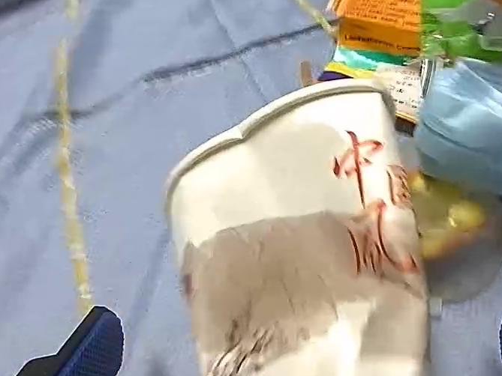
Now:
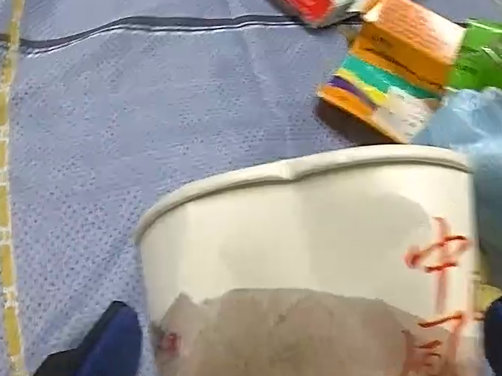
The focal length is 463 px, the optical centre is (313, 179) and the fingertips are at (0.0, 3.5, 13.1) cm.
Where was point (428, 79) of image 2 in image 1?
[407, 46]
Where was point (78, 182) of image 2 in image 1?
[130, 200]
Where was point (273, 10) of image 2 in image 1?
[270, 33]
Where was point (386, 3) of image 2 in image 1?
out of view
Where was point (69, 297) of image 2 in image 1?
[133, 280]
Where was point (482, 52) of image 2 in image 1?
[441, 11]
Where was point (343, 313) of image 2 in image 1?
[304, 229]
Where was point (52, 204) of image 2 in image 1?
[112, 220]
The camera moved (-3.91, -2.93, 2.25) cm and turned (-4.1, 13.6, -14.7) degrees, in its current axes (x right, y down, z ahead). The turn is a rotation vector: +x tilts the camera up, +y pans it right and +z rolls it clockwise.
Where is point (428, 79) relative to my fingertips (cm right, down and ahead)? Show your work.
Match in image 1: (407, 46)
Lens distortion: small
Without the rotation = (407, 46) rotated by (4.1, -13.6, 14.7) degrees = (332, 28)
Shift in x = 332 - 428 = -96 px
Pixels from centre = 332 - 313 = 19 px
Depth = (focal length * move right - pixels from centre * move ahead) / shift = (463 * (-3.91) - 19 * 2.25) / (-96) = (-1810.33 - 42.75) / (-96) = -1853.08 / (-96) = 19.3 cm
Right of the camera ≈ 5.0 cm
Down from the camera ≈ -4.3 cm
Offset = (right, down, depth) - fingertips = (5.0, -4.3, 19.3) - (0.0, 3.5, 13.1) = (5.0, -7.8, 6.2) cm
If I closed now, would that point be between the fingertips? no
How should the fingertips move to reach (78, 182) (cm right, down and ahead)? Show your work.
Match in image 1: (130, 200)
Lens distortion: too large to triangulate
Depth by eye ≈ 13.6 cm
Right of the camera ≈ -7.6 cm
Down from the camera ≈ 0.1 cm
Offset = (right, down, depth) - fingertips = (-7.6, 0.1, 13.6) - (0.0, 3.5, 13.1) = (-7.6, -3.4, 0.5) cm
If I closed now, would that point be between the fingertips? no
